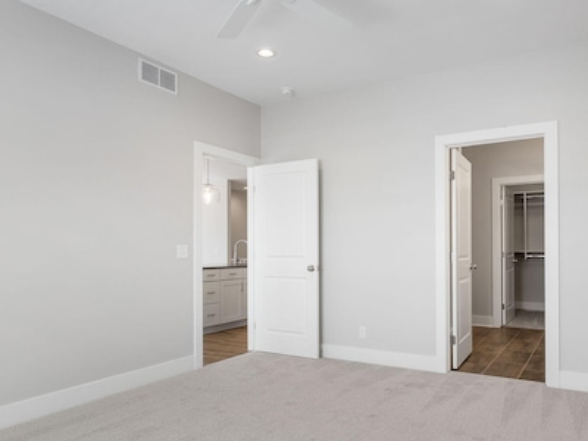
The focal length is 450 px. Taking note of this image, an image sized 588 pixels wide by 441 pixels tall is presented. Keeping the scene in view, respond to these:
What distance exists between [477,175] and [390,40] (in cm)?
361

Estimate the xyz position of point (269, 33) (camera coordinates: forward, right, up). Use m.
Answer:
(3.54, -0.17, 1.41)

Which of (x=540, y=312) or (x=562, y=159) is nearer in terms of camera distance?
(x=562, y=159)

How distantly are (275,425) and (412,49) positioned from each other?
3055 mm

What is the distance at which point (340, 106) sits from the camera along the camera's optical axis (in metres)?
4.76

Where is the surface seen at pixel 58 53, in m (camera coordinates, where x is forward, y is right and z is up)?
(3.48, -1.66, 1.18)

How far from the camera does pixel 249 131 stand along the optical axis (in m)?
5.17

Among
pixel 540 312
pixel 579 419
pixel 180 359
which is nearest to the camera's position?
pixel 579 419

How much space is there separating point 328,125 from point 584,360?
3.20 m

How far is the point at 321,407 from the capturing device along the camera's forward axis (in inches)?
123

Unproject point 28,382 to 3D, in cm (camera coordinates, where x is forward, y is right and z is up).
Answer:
(317, -176, -110)

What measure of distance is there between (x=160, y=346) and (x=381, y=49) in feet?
10.3

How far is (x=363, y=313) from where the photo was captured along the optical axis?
14.7ft

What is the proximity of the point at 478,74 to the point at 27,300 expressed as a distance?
155 inches

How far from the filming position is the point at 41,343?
128 inches

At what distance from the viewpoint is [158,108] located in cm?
416

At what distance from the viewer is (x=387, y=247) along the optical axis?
435 centimetres

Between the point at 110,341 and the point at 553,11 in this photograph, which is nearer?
the point at 553,11

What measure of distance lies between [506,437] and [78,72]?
3842mm

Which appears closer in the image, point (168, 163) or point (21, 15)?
point (21, 15)

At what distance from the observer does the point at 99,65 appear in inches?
147

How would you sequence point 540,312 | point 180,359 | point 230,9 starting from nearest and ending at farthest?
point 230,9 < point 180,359 < point 540,312

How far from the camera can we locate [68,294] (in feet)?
11.3
